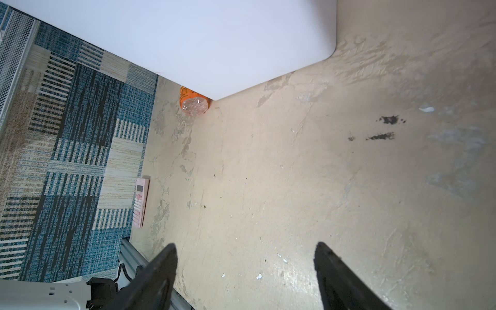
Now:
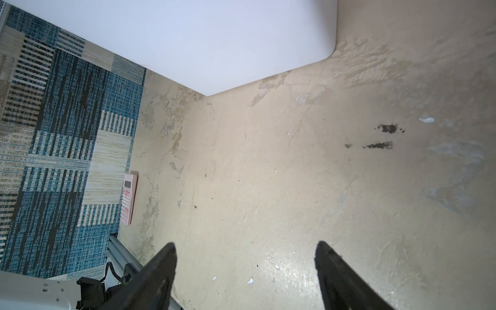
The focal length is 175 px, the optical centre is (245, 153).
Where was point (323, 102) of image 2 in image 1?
[325, 99]
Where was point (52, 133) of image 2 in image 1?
[71, 141]
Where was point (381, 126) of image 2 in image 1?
[383, 118]
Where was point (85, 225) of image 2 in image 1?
[99, 228]
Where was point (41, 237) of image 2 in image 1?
[59, 239]
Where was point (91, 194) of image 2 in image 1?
[105, 199]
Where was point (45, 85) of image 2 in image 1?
[67, 97]
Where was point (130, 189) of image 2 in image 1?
[142, 193]
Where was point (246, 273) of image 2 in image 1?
[254, 268]
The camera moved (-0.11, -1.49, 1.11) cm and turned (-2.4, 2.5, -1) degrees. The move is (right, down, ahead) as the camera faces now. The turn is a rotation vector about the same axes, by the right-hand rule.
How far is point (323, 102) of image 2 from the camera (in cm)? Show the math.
Match in image 1: (325, 99)
Lens distortion: small
Without the rotation = (325, 99) rotated by (2.4, -2.5, 1) degrees = (318, 93)
Disparity in y = 93 − 102 = -9 px, too small to triangulate
Depth ≈ 22.5 cm
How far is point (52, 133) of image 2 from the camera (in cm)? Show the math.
Match in image 1: (71, 141)
Lens distortion: small
Without the rotation = (71, 141) rotated by (2.4, -2.5, 1) degrees = (55, 130)
Disparity in x = 55 − 52 = 3 px, too small to triangulate
Depth ≈ 54.9 cm
